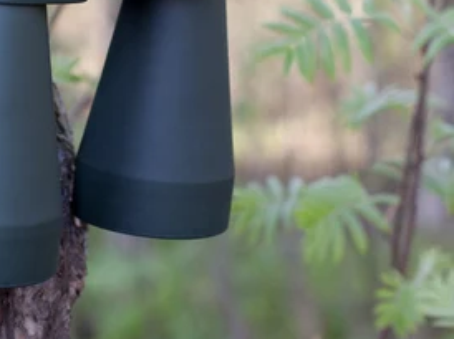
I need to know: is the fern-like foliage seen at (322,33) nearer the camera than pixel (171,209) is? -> no
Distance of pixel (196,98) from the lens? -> about 77.4 cm
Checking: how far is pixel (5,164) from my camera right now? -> about 70.7 cm
